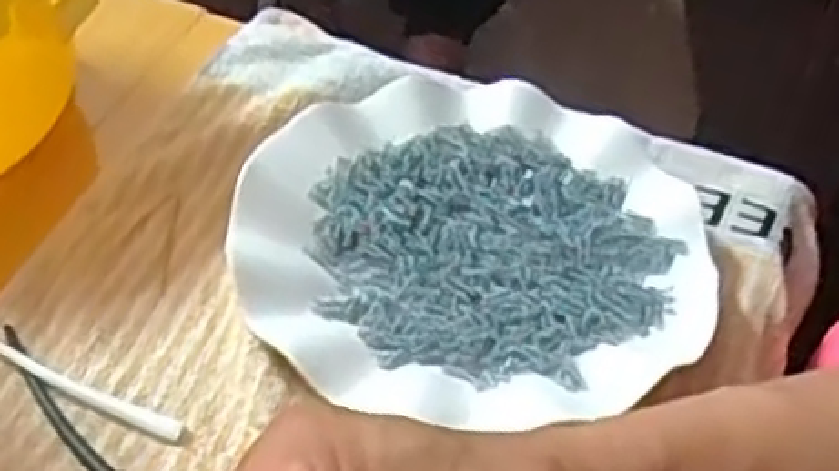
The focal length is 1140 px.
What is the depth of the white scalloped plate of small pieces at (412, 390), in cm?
45.2
